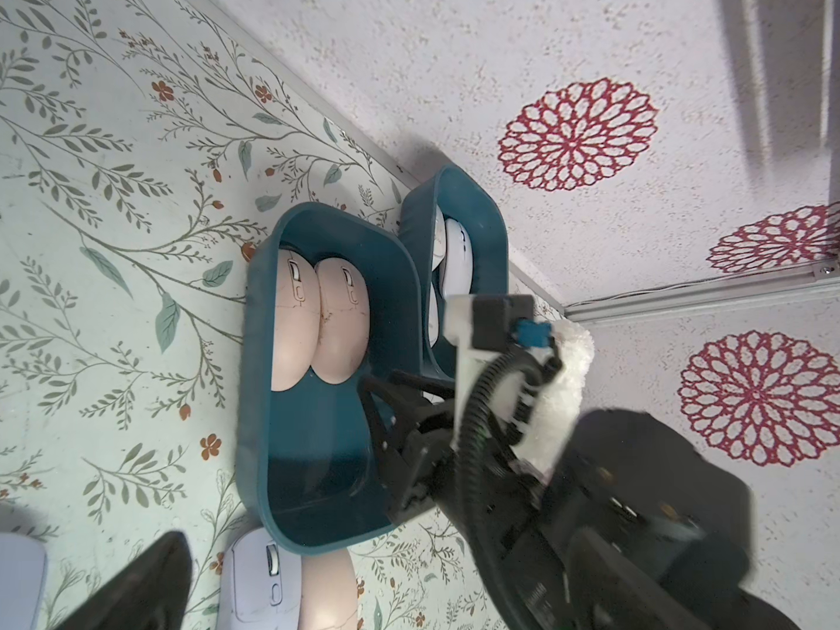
Input: Let me know the depth of the white mouse at pixel x=261, y=571. A rough figure will do.
Output: 28 centimeters
Input: Which direction and how far sideways to align the fingertips with the white mouse at pixel x=261, y=571? A rough figure will do.
Output: Left: 9 centimeters
Input: up/down in my cam frame to face the white mouse at pixel x=261, y=571
Output: Down
